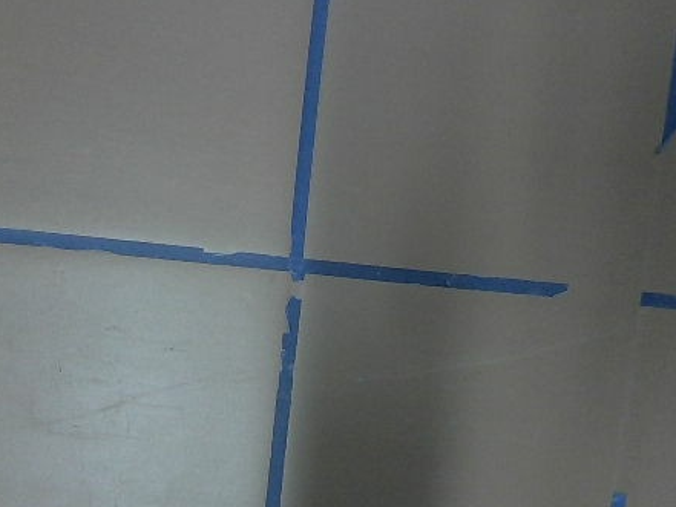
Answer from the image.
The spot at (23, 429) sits 47.1 cm from the camera.
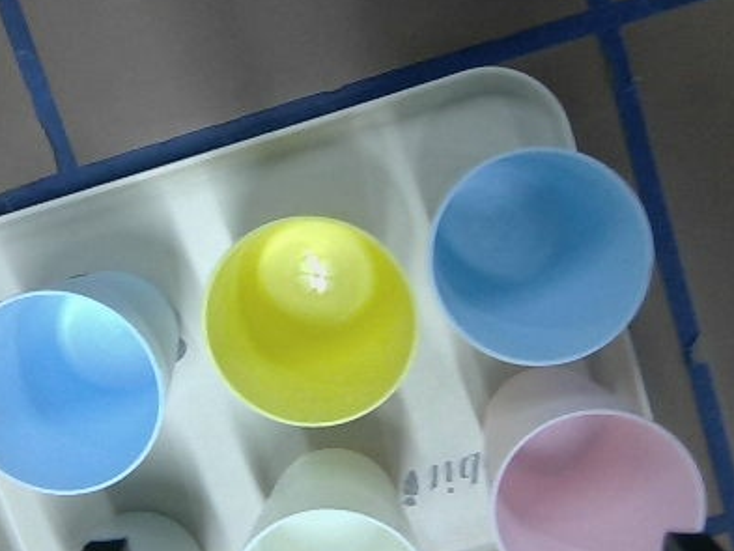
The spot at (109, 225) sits 37.4 cm from the camera.
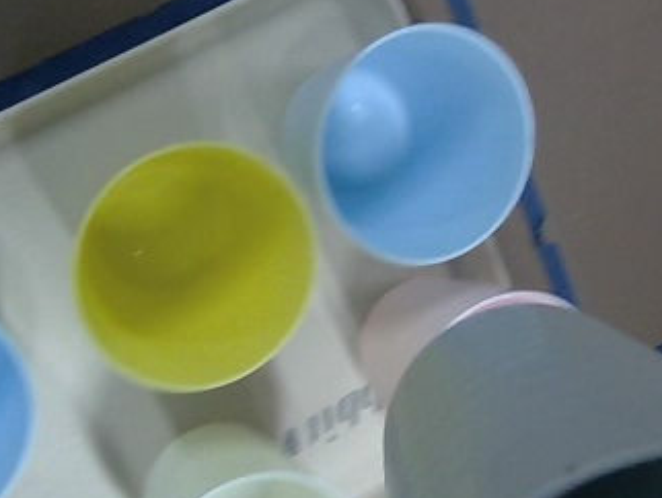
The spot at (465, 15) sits 39.8 cm from the camera.
